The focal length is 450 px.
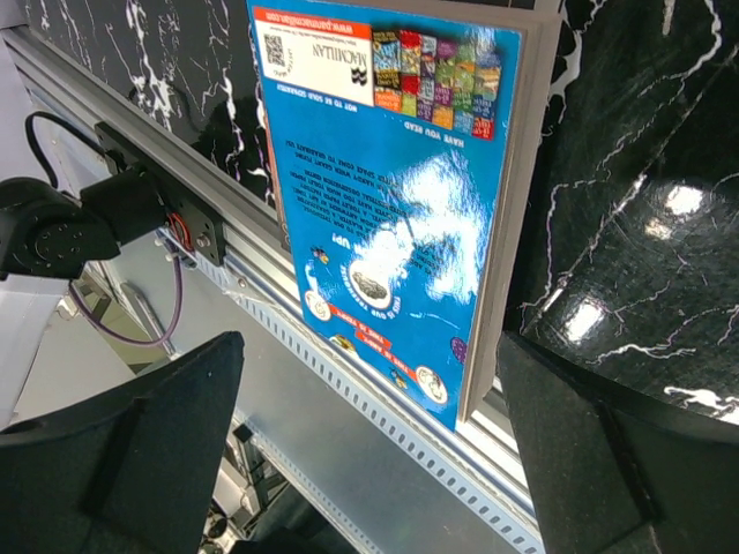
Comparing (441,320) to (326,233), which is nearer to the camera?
(441,320)

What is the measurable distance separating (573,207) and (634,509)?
141mm

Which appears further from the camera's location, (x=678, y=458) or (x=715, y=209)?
(x=715, y=209)

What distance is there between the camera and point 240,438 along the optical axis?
2.558 ft

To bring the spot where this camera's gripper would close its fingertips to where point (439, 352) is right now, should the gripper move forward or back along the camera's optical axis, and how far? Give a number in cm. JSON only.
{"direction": "forward", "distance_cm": 7.1}

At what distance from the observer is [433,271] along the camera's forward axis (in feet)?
0.639

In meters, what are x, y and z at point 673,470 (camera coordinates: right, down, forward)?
(0.042, 0.026, 0.062)

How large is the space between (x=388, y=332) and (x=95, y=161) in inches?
19.64

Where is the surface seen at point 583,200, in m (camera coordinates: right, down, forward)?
(0.085, -0.033, 0.183)

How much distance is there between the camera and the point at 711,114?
0.141 metres

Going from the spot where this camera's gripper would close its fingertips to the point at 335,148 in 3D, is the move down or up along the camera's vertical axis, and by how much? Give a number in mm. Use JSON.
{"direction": "up", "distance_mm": 78}

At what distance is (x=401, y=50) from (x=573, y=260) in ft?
0.382

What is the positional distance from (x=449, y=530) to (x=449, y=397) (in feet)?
0.950

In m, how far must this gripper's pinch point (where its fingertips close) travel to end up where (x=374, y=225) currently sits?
0.075

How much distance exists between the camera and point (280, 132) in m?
0.219

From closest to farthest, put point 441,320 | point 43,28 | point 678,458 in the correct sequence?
point 678,458 < point 441,320 < point 43,28

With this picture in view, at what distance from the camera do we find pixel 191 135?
14.50 inches

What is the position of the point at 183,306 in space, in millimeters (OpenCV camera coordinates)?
(-273, 35, 645)

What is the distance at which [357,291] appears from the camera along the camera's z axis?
24.9cm

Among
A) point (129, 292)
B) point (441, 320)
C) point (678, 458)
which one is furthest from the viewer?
point (129, 292)

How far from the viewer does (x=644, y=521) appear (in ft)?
0.226

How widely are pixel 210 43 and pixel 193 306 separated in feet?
1.315

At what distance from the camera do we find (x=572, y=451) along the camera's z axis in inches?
3.70

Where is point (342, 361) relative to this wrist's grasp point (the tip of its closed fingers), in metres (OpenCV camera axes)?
(-0.026, 0.051, 0.250)

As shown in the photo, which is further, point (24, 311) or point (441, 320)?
point (24, 311)

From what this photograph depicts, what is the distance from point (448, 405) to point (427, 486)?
230 mm

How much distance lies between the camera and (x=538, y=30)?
125 millimetres
